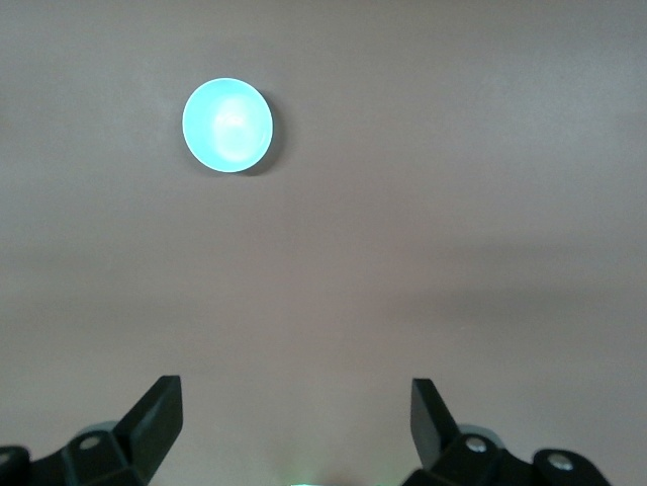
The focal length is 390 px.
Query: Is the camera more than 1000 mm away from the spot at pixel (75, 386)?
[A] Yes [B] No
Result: B
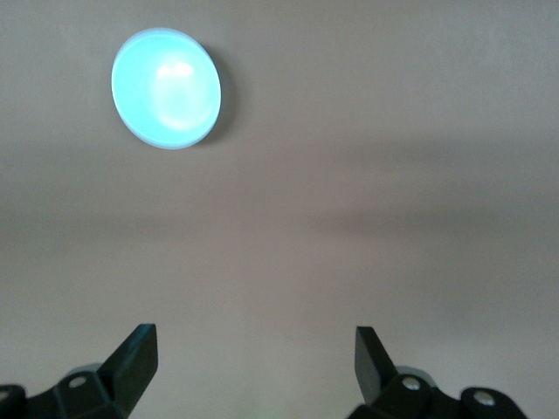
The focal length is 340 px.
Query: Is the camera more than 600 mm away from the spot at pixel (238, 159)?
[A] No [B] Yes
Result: A
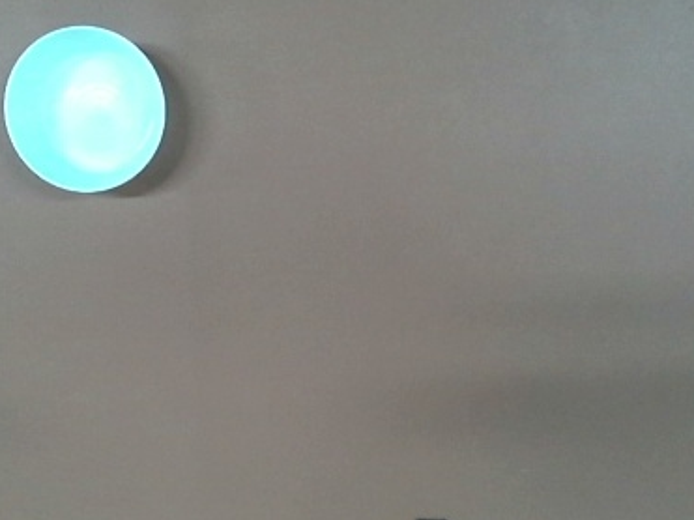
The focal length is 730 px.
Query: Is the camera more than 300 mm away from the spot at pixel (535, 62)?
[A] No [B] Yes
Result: B
